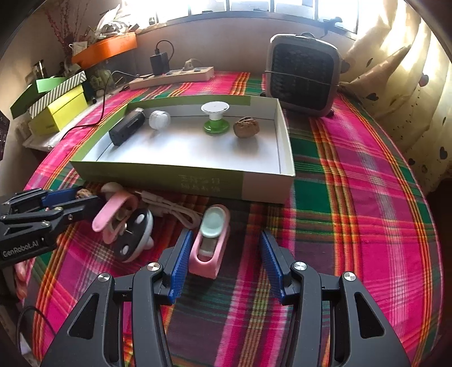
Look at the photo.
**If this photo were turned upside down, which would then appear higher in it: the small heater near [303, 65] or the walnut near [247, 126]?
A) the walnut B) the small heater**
A

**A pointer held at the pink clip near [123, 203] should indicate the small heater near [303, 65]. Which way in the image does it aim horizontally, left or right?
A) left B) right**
B

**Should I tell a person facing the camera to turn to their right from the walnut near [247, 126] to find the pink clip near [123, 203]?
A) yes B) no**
A

